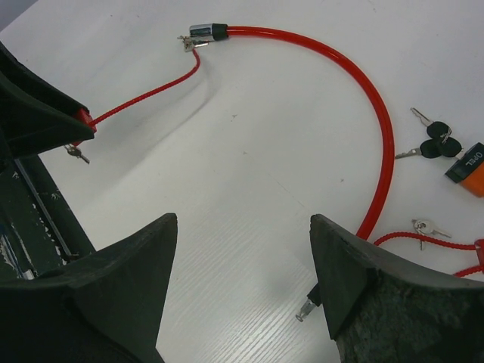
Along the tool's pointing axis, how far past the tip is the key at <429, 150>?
0.165 m
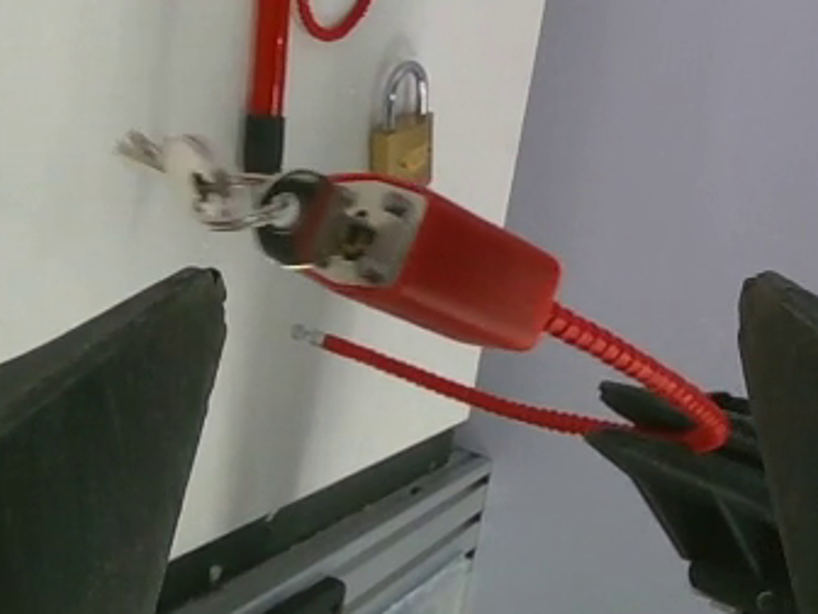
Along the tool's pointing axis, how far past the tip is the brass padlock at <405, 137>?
0.248 m
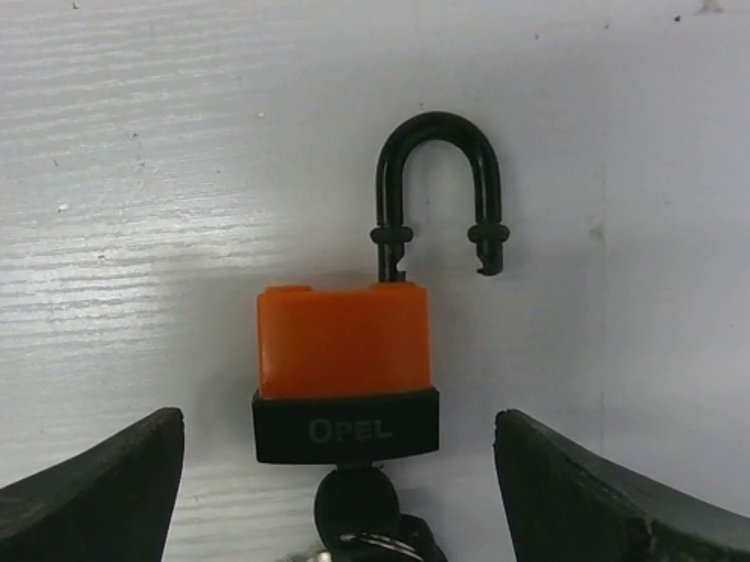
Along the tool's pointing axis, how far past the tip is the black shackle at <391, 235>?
0.035 m
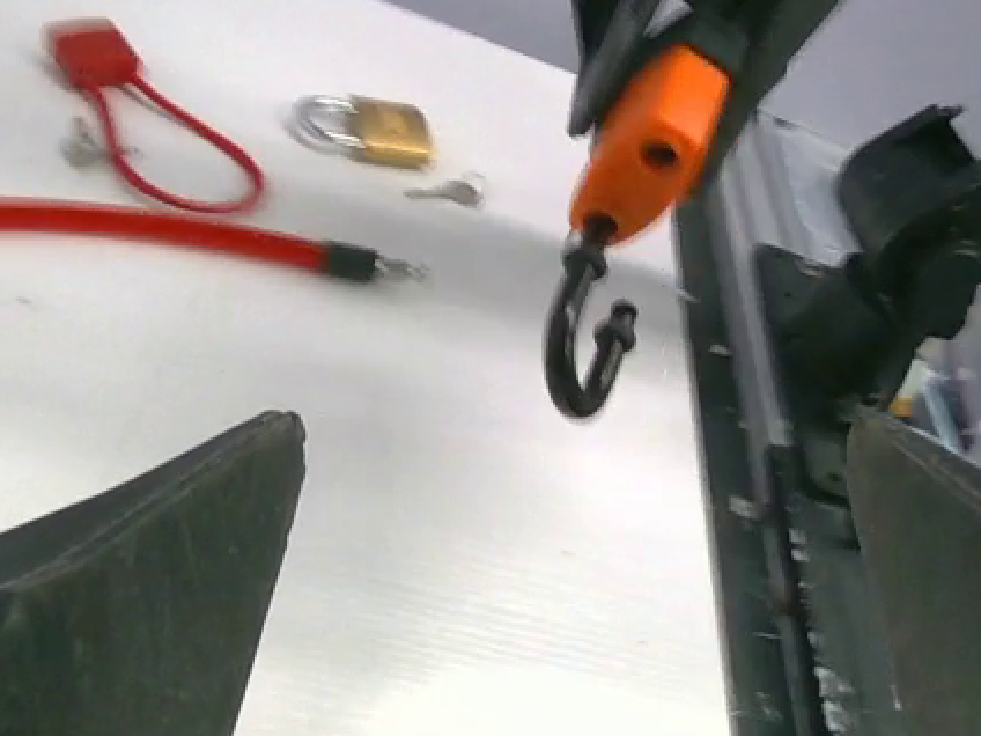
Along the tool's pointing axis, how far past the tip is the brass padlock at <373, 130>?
0.311 m
